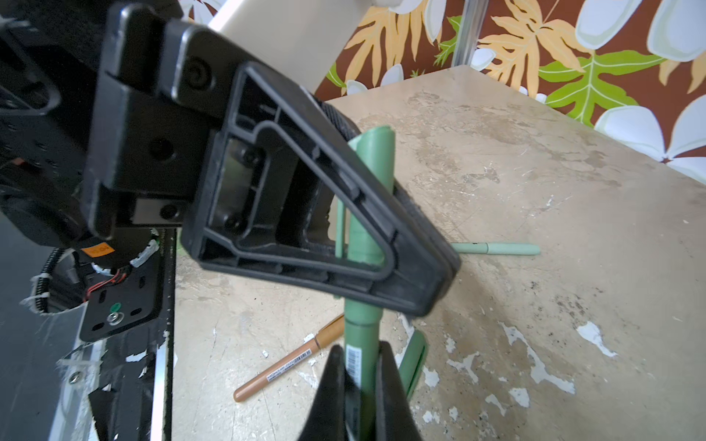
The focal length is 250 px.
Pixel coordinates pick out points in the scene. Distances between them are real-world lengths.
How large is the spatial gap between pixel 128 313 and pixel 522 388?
391mm

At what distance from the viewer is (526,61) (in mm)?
558

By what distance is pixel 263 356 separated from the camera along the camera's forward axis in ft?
0.792

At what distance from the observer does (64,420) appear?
21.4 cm

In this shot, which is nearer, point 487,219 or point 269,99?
point 269,99

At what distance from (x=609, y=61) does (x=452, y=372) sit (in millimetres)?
568

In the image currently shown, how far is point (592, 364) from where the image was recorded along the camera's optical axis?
0.223 m

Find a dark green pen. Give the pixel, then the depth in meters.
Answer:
[414, 358], 0.224 meters

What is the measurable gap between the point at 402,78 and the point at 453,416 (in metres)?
0.688

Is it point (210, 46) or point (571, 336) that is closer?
point (210, 46)

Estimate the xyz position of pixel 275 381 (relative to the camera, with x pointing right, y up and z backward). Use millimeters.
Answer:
(-71, -139, -227)

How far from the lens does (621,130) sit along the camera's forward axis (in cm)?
44.7

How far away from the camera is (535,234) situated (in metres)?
0.313

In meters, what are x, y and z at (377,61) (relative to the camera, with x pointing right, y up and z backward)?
(0.061, 0.361, -0.609)

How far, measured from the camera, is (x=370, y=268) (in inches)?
2.81

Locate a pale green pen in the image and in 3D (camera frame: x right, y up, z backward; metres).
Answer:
[496, 248], at (0.172, -0.033, -0.296)

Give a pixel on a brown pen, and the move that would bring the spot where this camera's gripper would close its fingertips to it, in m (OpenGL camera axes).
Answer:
[284, 366], offset (-0.061, -0.075, -0.132)

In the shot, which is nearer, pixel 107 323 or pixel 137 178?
pixel 137 178

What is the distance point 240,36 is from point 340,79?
1.876ft

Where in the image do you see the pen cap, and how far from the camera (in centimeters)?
(376, 153), 7.8 centimeters

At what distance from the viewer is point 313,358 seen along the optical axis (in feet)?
0.780
